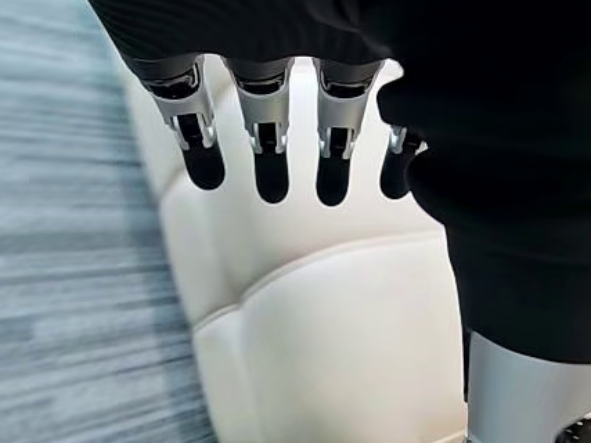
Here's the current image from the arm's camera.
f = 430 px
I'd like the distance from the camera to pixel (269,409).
41.6 centimetres
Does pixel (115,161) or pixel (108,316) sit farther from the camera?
pixel (115,161)
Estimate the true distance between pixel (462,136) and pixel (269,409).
41.6 centimetres
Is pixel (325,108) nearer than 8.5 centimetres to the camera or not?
no
